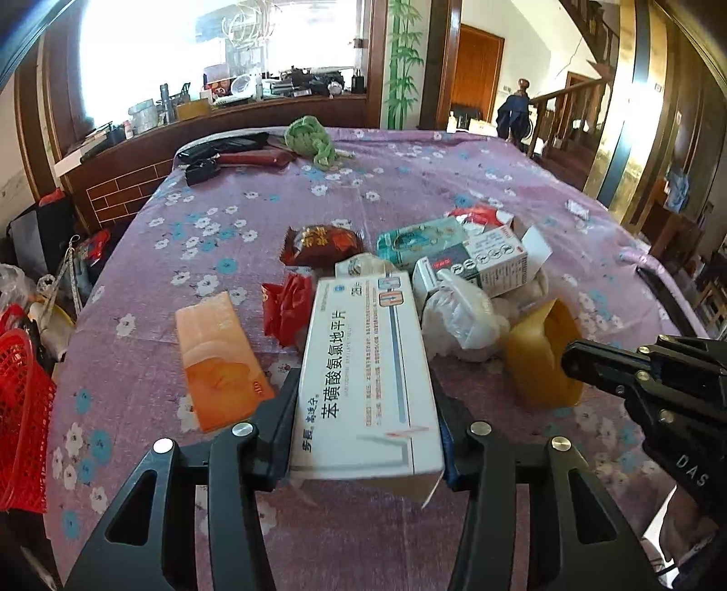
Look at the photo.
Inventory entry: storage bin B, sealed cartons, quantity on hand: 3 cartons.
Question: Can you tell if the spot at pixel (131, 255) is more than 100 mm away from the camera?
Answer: Yes

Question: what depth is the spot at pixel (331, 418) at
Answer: 92 mm.

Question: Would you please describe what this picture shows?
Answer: A black gripper holds a white box with Chinese text above a table with a purple floral cloth, where various small packages and other items are scattered in a home-like room.

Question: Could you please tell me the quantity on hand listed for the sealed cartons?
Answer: The quantity on hand is 3 cartons.

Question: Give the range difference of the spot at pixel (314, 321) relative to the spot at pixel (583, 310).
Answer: Just about -96 mm.

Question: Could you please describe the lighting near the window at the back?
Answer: Very bright and overexposed.

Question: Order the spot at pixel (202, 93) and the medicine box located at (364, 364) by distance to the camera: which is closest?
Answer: That's the medicine box located at (364, 364).

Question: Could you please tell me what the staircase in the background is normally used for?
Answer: It is normally used for walking up and down between floors.

